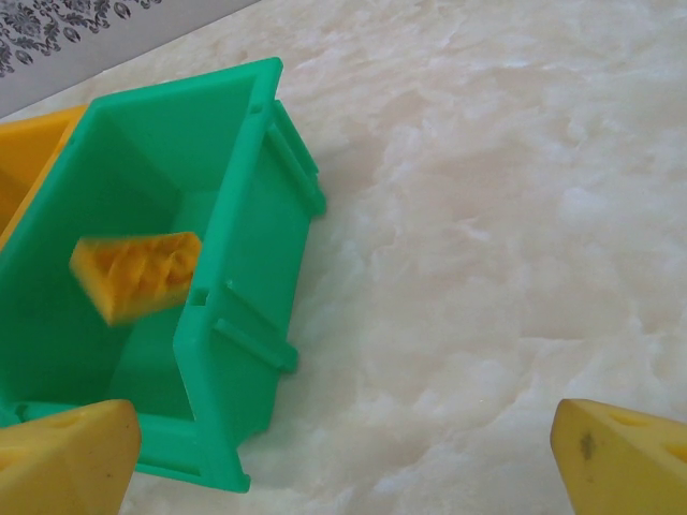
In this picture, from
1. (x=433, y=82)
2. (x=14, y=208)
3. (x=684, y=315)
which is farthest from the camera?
(x=14, y=208)

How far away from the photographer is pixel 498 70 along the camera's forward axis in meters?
0.256

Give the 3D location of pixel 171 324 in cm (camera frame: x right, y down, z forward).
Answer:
(-9.7, 3.5, 23.6)

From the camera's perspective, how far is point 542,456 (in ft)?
0.502

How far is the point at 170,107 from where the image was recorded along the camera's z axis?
0.221 m

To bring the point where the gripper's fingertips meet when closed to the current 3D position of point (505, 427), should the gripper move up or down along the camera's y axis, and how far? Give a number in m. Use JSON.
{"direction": "down", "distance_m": 0.028}

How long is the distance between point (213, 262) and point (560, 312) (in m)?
0.141

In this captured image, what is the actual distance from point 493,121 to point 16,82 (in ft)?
1.616

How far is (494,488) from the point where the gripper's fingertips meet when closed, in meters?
0.094

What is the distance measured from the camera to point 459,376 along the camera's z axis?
176 millimetres

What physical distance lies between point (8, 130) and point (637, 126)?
358 millimetres

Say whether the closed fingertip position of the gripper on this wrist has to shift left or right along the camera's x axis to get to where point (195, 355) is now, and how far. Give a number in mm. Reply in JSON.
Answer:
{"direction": "left", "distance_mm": 48}

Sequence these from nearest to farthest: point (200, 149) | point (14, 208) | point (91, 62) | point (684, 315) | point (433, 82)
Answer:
point (684, 315), point (200, 149), point (433, 82), point (14, 208), point (91, 62)

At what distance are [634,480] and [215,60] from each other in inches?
16.15

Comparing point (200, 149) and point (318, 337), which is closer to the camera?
point (318, 337)

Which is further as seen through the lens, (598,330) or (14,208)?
(14,208)

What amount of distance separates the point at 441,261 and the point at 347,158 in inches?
3.78

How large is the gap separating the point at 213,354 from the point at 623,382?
0.150 m

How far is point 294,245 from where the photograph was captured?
0.726 ft

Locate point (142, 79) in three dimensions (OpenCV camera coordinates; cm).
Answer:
(-19.5, -17.7, 40.6)

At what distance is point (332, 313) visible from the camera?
0.693ft

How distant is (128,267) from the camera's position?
0.196 metres

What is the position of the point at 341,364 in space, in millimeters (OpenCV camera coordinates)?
(-1, 47, 196)

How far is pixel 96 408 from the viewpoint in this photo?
8.3 cm

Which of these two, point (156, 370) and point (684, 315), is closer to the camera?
point (684, 315)

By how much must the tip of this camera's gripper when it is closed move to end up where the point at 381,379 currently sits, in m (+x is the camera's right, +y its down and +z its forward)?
(0.016, 0.017, 0.094)

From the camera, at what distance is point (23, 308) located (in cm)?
18.6
